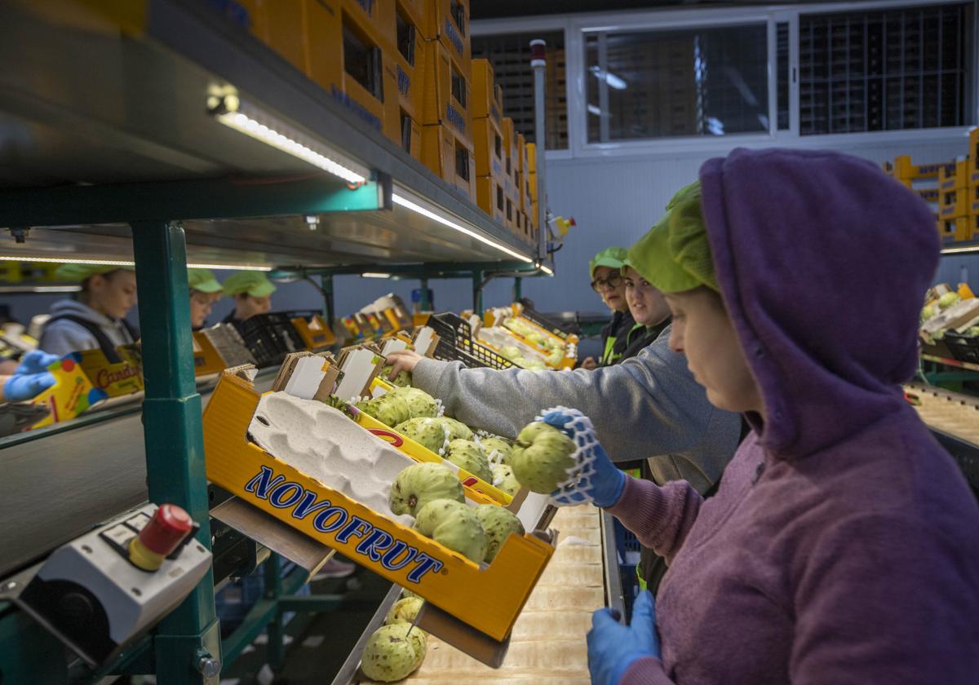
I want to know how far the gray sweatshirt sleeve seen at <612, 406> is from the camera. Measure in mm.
1478 millimeters
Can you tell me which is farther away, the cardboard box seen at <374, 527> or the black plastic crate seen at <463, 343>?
the black plastic crate
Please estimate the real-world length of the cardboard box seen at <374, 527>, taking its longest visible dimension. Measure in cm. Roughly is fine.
38 centimeters
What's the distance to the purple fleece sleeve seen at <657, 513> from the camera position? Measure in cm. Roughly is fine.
108 centimeters
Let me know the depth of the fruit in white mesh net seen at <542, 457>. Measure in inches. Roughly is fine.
40 inches
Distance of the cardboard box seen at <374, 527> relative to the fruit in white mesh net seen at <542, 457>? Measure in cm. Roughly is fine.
19 centimeters
